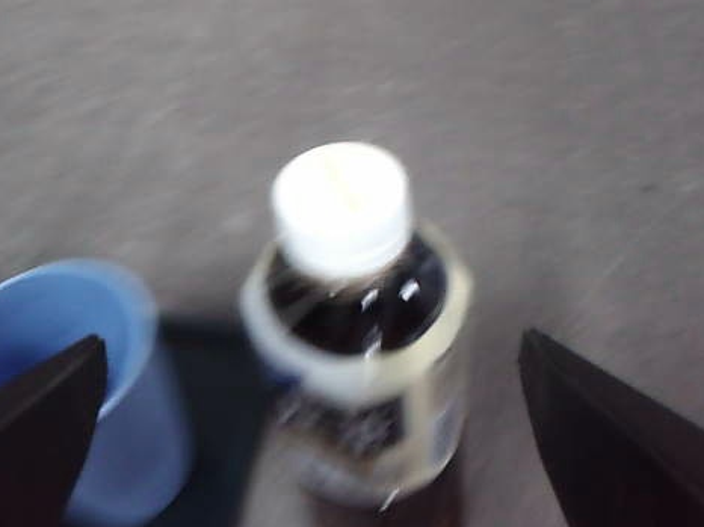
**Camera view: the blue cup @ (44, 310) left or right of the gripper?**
left

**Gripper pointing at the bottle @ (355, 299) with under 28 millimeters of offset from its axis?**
yes

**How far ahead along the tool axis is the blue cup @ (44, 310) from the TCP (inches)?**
5.5 inches

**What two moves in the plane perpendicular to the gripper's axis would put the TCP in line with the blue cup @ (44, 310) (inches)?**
left by 4.4 inches; down by 3.0 inches

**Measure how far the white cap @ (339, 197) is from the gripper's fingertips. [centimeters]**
4.1 centimeters

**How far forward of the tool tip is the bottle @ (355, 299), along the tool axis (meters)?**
0.035 meters

